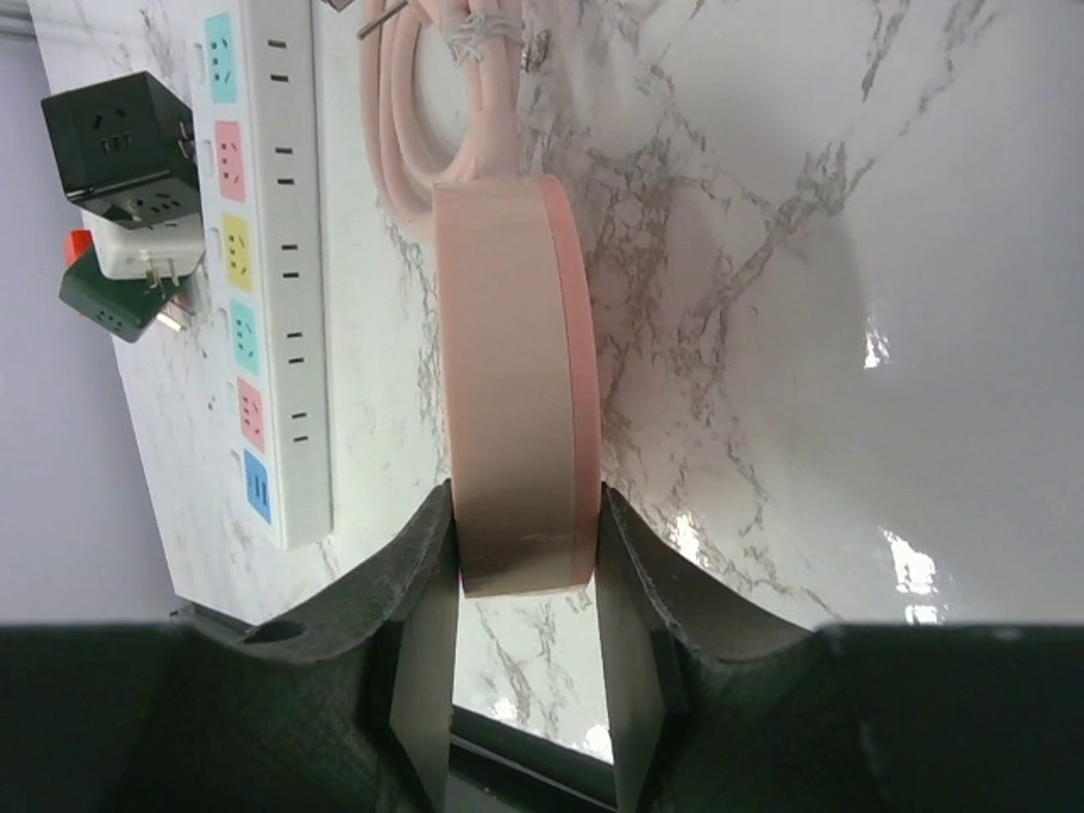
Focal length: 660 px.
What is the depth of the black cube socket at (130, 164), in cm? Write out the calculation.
Physical size: about 7.7 cm
Endpoints: (109, 82), (146, 224)
Apparent size = sqrt((146 - 109)^2 + (224 - 82)^2) = 147 px
Distance = focal length * physical size / apparent size = 660 * 7.7 / 147 = 34.6 cm
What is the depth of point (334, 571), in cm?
38.5
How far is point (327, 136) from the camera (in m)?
0.292
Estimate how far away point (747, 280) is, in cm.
15.6
